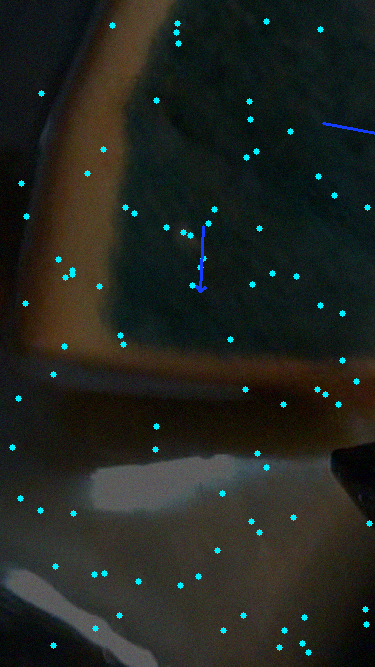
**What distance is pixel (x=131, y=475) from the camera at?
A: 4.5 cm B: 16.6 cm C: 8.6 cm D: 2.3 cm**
C

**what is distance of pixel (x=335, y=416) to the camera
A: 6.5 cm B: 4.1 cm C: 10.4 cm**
C

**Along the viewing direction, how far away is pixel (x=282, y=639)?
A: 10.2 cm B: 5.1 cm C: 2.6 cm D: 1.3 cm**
A

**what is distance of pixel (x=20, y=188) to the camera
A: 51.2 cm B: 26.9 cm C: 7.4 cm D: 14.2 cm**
C

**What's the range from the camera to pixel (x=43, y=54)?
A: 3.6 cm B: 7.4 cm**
B

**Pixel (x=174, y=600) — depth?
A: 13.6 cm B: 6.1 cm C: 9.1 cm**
C

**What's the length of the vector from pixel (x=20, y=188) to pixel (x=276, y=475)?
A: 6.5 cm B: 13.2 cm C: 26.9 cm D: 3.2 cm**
A

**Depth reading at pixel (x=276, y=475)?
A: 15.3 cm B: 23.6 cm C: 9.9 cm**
C

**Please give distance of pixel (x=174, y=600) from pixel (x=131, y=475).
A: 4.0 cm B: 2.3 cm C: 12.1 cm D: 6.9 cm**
B

